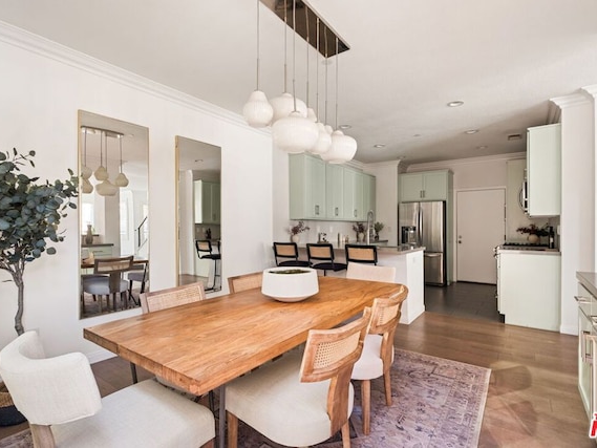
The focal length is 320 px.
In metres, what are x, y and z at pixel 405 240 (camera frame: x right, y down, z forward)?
(2.24, 0.35, 6.68)

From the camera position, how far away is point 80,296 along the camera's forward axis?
8.88 feet

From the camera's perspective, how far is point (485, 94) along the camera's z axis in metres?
3.40

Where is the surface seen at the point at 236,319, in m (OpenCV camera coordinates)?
(-0.32, 0.49, 1.65)

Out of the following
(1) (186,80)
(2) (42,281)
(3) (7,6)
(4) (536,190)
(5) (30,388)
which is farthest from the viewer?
(4) (536,190)

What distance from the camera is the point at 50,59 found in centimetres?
254

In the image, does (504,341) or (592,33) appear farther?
(504,341)

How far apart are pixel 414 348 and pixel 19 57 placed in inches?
159

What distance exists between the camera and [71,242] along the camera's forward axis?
2.67m

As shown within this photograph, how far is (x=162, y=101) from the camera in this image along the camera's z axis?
10.8 ft

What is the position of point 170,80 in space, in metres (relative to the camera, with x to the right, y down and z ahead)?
(-1.22, -1.38, 3.10)

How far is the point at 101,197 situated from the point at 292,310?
2138 mm

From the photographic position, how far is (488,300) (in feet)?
16.5

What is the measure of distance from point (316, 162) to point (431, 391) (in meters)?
3.64

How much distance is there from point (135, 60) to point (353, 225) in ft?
16.1

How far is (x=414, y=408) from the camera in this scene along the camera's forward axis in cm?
206

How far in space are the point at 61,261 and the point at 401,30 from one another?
3.14 m

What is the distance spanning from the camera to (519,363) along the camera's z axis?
2729mm

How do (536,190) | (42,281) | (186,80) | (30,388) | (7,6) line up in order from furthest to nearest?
(536,190), (186,80), (42,281), (7,6), (30,388)

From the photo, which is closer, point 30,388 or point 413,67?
point 30,388

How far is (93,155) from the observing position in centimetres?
280

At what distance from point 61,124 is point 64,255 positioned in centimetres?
105

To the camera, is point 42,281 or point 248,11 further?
point 42,281
